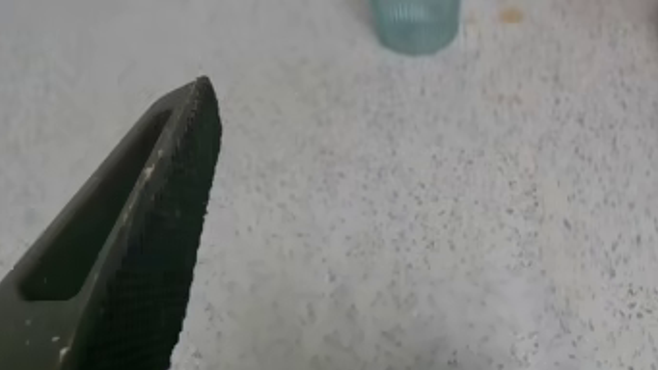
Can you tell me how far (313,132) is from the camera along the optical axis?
480mm

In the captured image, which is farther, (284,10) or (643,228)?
(284,10)

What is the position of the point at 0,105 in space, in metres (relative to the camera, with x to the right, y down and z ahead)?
(-0.274, -0.069, 0.555)

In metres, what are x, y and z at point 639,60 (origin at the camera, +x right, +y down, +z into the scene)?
(0.249, -0.099, 0.466)

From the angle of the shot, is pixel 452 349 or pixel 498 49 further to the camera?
pixel 498 49

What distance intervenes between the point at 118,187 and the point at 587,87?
1.436 ft

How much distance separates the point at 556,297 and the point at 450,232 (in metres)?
0.078

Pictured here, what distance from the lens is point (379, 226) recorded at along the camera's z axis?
42.0cm

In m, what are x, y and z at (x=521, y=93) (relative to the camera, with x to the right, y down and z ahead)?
(0.151, -0.071, 0.468)

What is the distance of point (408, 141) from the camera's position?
0.458m

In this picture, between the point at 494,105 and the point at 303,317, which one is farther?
the point at 494,105

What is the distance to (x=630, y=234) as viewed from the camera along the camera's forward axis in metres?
0.383

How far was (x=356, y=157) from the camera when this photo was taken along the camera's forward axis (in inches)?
18.06

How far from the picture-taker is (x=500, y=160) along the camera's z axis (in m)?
0.434

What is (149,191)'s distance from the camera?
92mm

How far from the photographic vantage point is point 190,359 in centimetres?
38.9

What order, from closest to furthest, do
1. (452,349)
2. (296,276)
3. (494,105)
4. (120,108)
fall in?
(452,349) → (296,276) → (494,105) → (120,108)

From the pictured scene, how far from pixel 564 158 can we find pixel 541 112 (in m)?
0.046

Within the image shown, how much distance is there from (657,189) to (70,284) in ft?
1.322

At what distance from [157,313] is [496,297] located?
0.314 m

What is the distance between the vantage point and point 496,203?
414 mm

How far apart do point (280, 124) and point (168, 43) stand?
0.156 m

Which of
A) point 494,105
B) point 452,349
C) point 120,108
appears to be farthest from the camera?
point 120,108
